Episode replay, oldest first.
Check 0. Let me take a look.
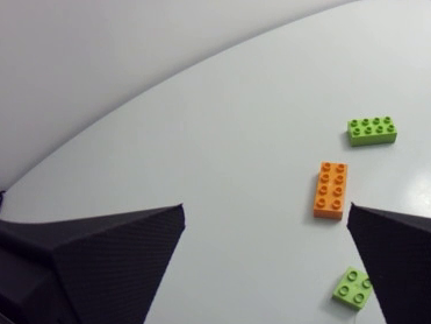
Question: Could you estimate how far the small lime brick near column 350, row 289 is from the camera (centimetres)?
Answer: The small lime brick near column 350, row 289 sits 19.0 centimetres from the camera.

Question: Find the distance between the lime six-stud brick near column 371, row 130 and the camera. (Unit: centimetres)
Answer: Seen from the camera, the lime six-stud brick near column 371, row 130 lies at a depth of 28.8 centimetres.

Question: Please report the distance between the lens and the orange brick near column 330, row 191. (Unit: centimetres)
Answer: The estimated depth of the orange brick near column 330, row 191 from the camera is 26.1 centimetres.

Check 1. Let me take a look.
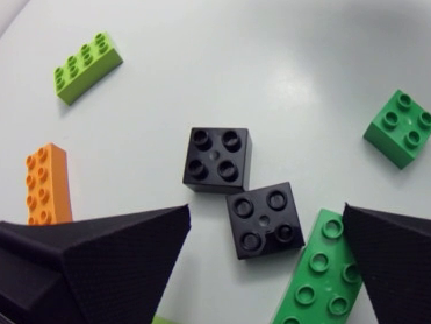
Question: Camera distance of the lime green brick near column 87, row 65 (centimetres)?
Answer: The distance from the camera to the lime green brick near column 87, row 65 comes out to 18.9 centimetres.

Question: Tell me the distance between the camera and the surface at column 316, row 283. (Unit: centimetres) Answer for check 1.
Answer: The surface at column 316, row 283 appears at a camera distance of 10.2 centimetres.

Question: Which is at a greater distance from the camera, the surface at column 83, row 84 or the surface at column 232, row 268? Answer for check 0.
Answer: Depth comparison of the surface at column 83, row 84 and the surface at column 232, row 268: the farther is the surface at column 83, row 84.

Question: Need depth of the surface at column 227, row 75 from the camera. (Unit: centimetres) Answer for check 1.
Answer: By my estimate, the surface at column 227, row 75 is 17.3 centimetres from the camera.

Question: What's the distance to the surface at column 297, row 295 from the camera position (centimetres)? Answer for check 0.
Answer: The surface at column 297, row 295 lies at roughly 22.3 centimetres from the camera.

